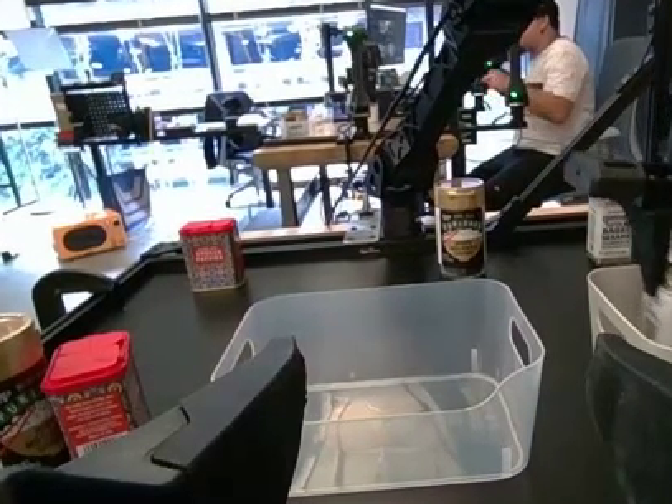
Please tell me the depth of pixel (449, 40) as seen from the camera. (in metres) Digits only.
0.520
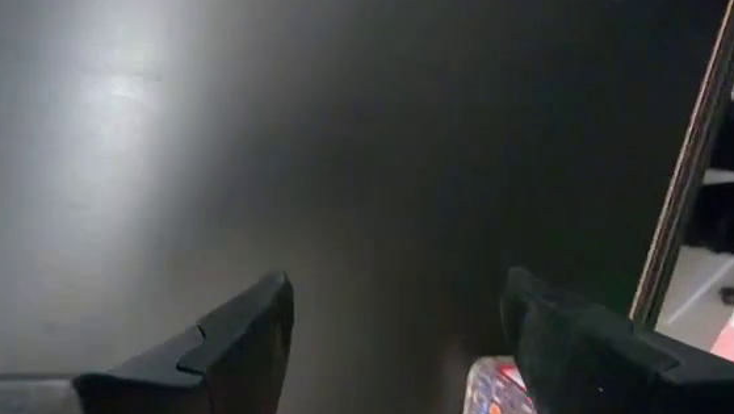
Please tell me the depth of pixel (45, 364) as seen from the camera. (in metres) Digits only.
0.180
